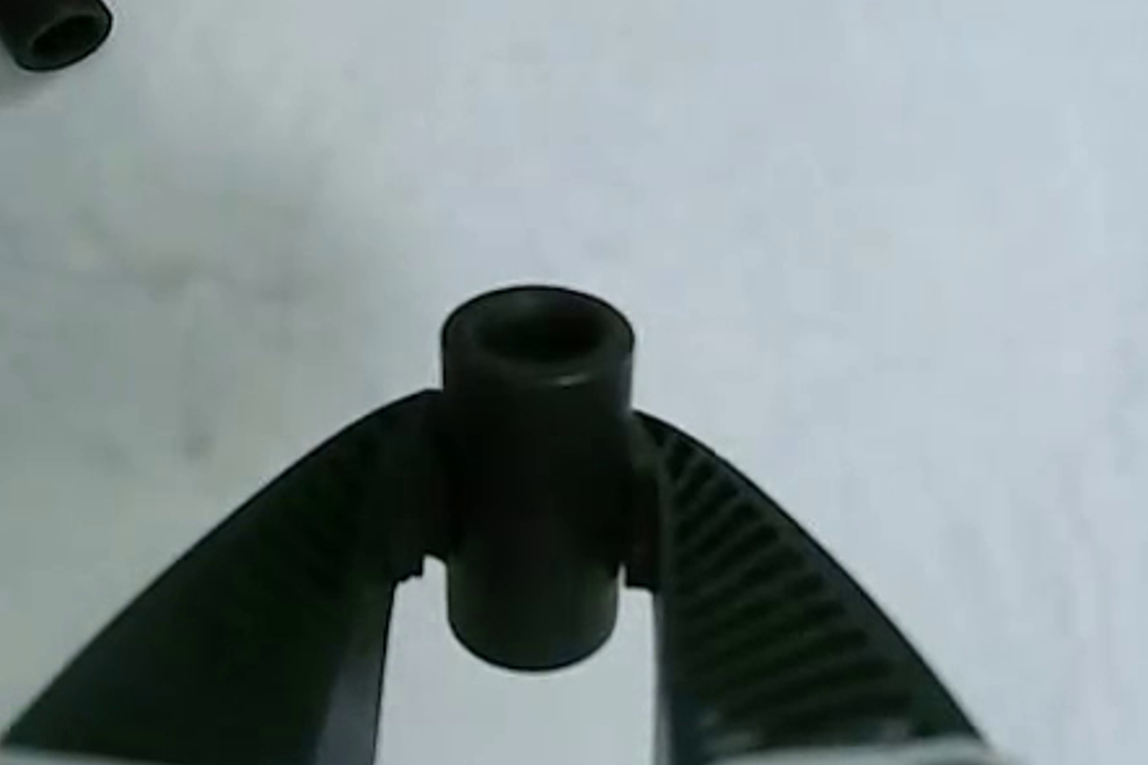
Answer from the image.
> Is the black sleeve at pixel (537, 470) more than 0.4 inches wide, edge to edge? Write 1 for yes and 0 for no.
1
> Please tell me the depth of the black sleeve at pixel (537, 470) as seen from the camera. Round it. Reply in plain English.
I'd estimate 5 inches.
